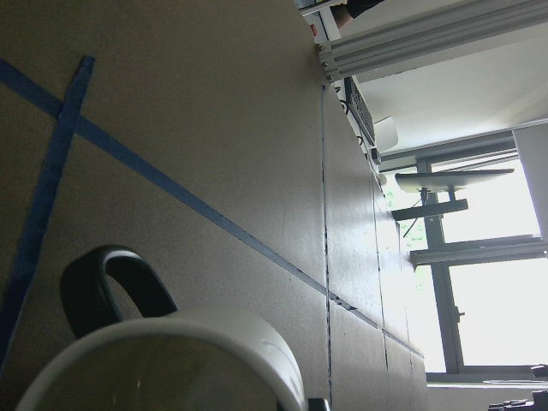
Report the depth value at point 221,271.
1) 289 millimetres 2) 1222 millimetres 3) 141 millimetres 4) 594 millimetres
1
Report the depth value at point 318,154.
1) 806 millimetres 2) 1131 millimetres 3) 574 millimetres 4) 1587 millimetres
3
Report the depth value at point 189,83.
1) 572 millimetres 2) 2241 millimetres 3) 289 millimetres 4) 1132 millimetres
3
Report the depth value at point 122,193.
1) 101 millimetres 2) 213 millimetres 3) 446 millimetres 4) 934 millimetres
2
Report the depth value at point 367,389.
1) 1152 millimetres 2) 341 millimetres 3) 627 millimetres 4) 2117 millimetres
3
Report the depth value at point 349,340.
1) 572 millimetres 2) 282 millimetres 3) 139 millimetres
1
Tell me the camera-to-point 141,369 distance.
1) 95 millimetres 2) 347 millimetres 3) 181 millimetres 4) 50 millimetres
3
